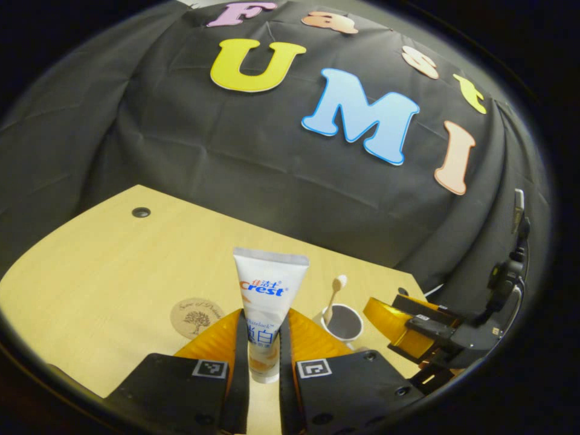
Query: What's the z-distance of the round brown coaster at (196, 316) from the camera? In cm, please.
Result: 27.5
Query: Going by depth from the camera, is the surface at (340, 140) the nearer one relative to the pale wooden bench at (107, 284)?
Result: No.
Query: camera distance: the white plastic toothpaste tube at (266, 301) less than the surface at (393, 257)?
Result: Yes.
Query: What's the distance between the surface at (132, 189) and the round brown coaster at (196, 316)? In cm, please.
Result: 63.7
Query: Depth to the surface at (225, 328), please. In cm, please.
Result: 10.1
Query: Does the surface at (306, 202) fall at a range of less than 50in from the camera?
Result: Yes.
